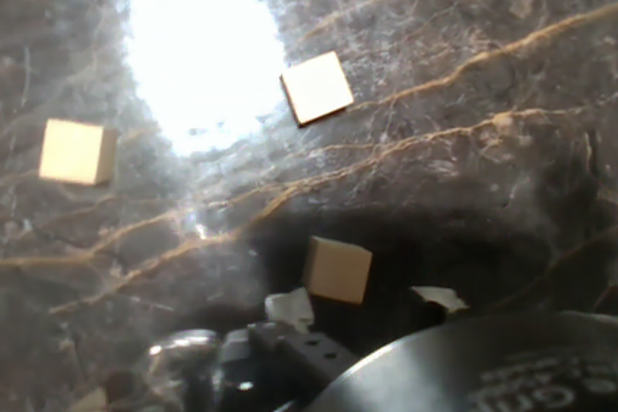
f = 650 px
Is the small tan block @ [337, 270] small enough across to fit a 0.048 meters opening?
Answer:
yes
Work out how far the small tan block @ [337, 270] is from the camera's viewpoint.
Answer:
That's 0.229 meters.
